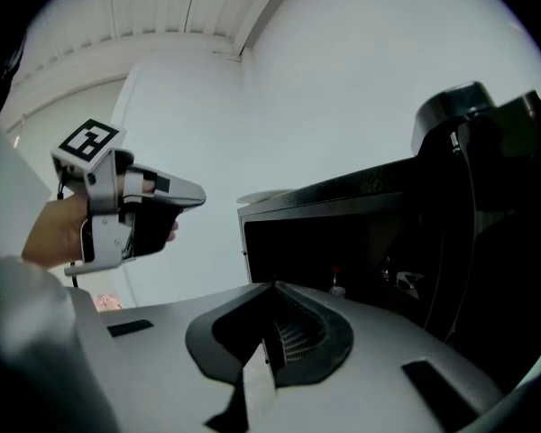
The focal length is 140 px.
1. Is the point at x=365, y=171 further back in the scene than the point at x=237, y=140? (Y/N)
N
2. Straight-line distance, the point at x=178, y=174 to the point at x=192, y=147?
7.5in
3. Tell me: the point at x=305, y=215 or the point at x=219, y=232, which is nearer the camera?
The point at x=305, y=215
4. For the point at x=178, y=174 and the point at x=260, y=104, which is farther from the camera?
The point at x=260, y=104
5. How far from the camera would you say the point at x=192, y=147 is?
28.5in
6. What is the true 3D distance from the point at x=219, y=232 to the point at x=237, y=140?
24.6in
